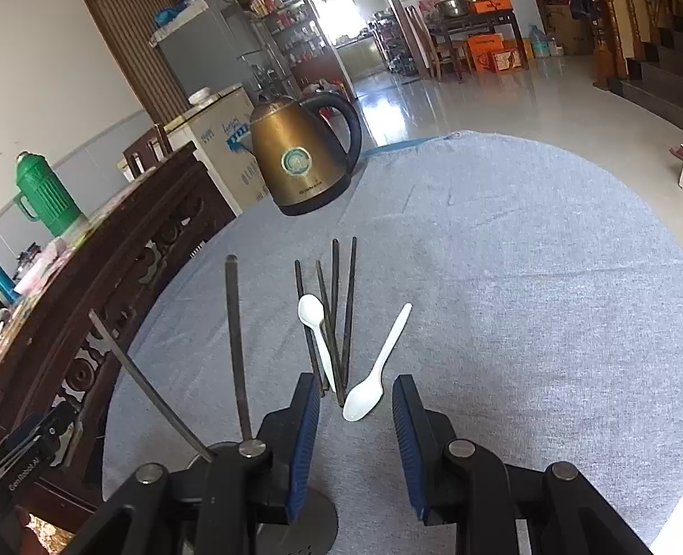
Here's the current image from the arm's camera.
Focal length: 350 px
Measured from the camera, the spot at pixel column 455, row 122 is 2.34m away.
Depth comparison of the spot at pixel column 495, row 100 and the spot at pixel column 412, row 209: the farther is the spot at pixel column 495, row 100.
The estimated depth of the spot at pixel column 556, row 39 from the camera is 2.98m.
